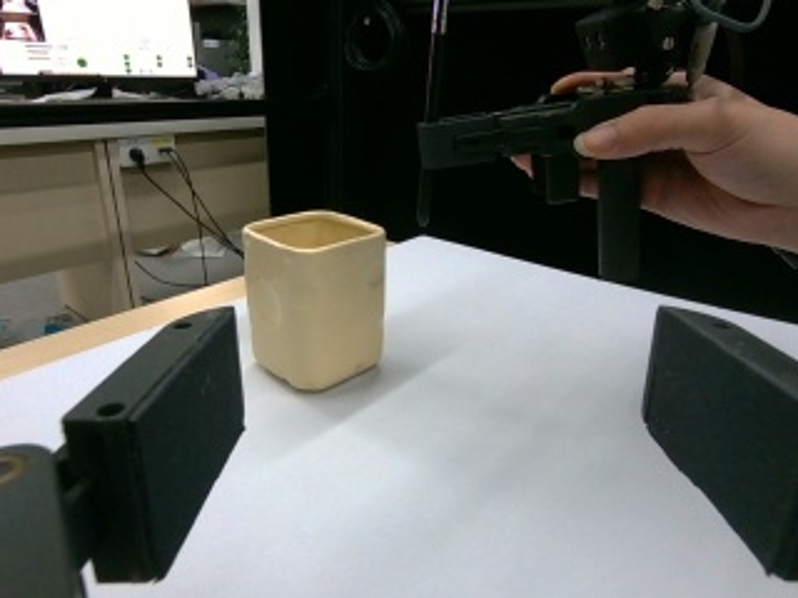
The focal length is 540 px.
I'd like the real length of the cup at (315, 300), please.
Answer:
Somewhere around 13.7 centimetres.
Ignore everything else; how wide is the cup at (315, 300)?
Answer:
Something like 9.5 centimetres.
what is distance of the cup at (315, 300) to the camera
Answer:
I'd estimate 34.9 centimetres.
